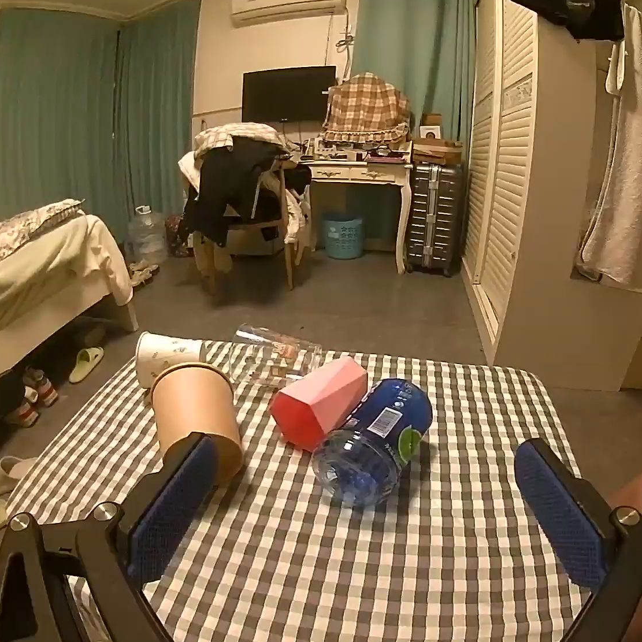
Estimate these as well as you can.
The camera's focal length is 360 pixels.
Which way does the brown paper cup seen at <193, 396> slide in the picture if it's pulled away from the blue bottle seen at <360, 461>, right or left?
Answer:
left
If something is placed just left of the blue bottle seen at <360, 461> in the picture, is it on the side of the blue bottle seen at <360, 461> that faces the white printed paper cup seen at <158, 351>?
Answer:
yes
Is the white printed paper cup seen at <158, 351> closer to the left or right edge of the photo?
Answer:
left
